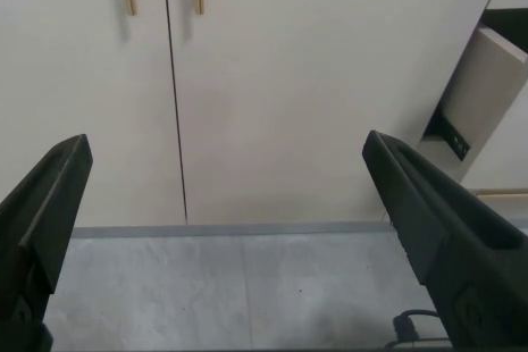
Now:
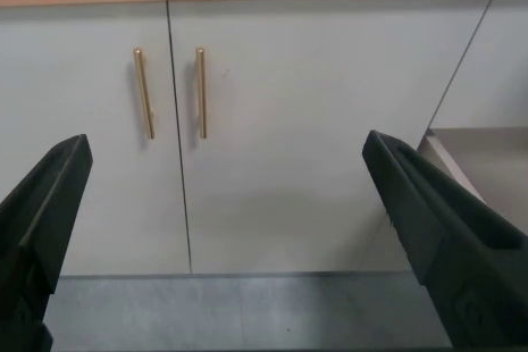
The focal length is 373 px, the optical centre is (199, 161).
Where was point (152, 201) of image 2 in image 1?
[139, 121]
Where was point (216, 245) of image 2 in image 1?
[216, 186]
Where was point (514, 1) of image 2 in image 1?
out of view
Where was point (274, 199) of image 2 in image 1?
[286, 118]
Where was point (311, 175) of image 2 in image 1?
[333, 82]
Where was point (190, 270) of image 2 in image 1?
[186, 221]
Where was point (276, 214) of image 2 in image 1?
[288, 140]
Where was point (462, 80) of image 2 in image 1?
out of view
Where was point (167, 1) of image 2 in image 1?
out of view
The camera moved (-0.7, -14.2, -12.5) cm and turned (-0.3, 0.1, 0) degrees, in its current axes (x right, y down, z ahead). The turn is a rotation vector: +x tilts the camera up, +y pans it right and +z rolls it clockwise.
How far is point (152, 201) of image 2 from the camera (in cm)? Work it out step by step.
Same point in image 1: (139, 121)
Lens distortion: small
With the camera's turn undone = (139, 121) rotated by (0.3, -0.1, 0) degrees = (138, 119)
Disparity in y = 119 − 201 = -82 px
Pixels from centre = 119 − 161 = -42 px
Depth = (focal length × move down − pixels from centre × move ahead) / disparity = (373 × (-14.2) − (-42) × (-12.5)) / (-82) = (-5296.6 − 525) / (-82) = -5821.6 / (-82) = 71.0 cm
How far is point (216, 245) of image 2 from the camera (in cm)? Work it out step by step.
Same point in image 1: (216, 186)
Lens distortion: small
With the camera's turn undone = (216, 186) rotated by (0.3, -0.1, 0) degrees = (215, 184)
Disparity in y = 184 − 245 = -61 px
Pixels from centre = 184 − 161 = 23 px
Depth = (focal length × move down − pixels from centre × move ahead) / disparity = (373 × (-14.2) − 23 × (-12.5)) / (-61) = (-5296.6 − (-287.5)) / (-61) = -5009.1 / (-61) = 82.1 cm
